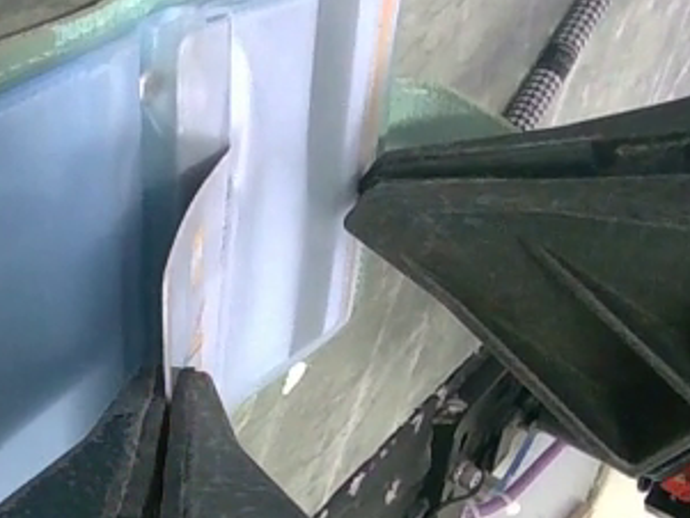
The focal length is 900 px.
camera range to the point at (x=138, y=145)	14.2 cm
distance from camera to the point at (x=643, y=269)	18.4 cm
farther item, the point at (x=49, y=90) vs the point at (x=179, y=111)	The point at (x=179, y=111)
